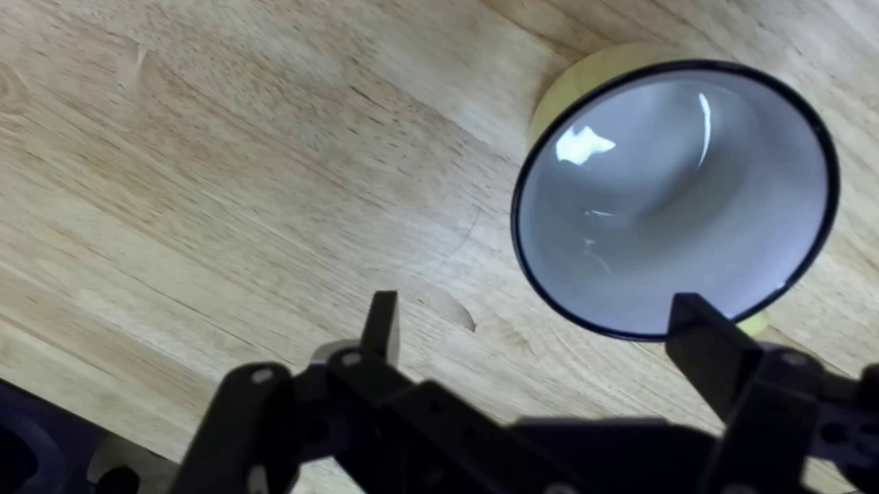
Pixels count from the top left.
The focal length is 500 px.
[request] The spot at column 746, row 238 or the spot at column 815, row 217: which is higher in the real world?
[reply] The spot at column 815, row 217 is higher.
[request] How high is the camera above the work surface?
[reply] The camera is at 23.7 cm.
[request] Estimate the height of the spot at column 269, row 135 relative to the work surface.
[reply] It's 0.0 cm up.
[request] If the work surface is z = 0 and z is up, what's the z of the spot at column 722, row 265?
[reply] It's 6.4 cm up.
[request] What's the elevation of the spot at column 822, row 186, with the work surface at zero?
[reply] Its height is 8.5 cm.
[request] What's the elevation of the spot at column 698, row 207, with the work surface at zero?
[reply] It's 2.4 cm up.
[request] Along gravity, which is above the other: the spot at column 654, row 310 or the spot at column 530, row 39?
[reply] It's the spot at column 654, row 310.
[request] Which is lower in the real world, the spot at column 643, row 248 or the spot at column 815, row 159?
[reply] It's the spot at column 643, row 248.
